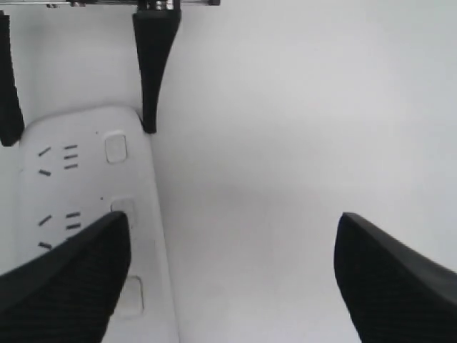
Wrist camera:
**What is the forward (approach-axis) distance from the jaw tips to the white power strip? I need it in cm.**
Around 8.5 centimeters to go.

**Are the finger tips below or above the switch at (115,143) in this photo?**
In the photo, the finger tips are below the switch at (115,143).

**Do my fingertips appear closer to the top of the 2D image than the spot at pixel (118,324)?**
Yes.

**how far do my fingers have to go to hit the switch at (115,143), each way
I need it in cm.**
It needs 6.6 centimeters left, 0.8 centimeters up and 9.6 centimeters forward.

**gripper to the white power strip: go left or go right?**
My answer: left.

